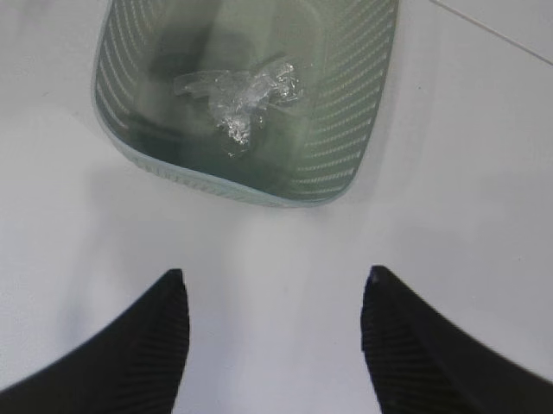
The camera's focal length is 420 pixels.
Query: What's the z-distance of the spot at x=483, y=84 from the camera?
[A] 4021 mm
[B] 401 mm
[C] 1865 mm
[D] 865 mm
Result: [B] 401 mm
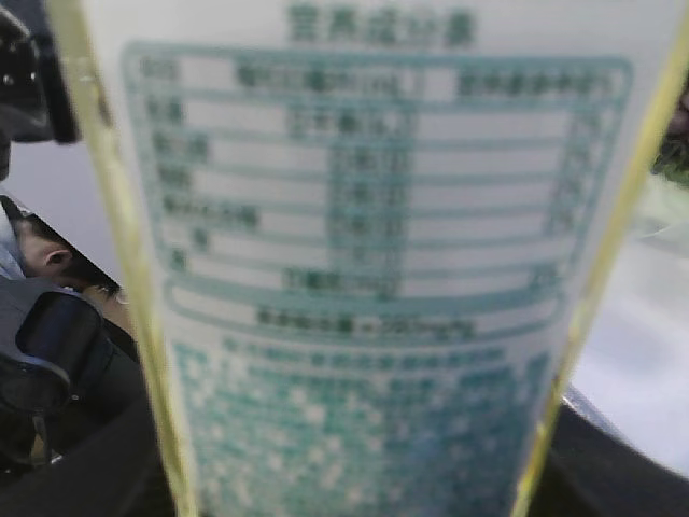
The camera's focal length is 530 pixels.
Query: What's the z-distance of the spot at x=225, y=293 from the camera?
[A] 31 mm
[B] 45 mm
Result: [B] 45 mm
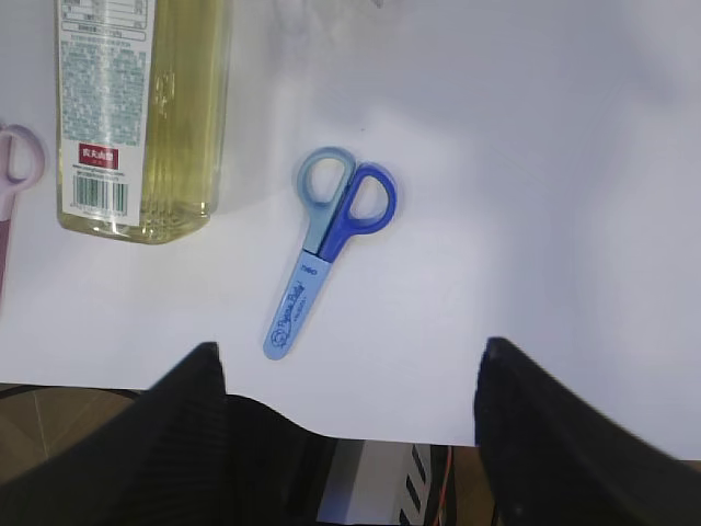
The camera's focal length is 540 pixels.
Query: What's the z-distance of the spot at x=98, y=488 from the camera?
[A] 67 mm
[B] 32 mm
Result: [A] 67 mm
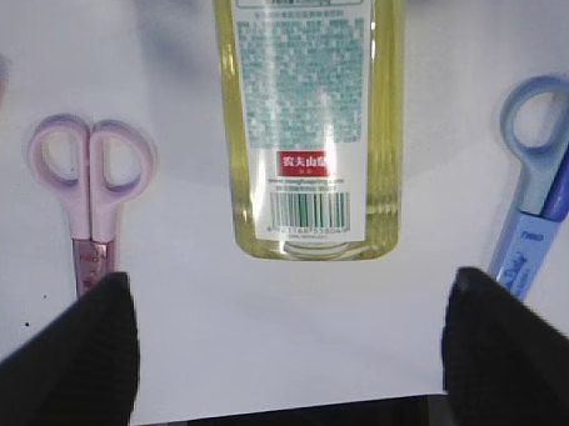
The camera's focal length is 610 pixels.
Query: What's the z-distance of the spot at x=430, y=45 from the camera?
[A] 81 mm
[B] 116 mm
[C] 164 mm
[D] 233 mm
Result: [D] 233 mm
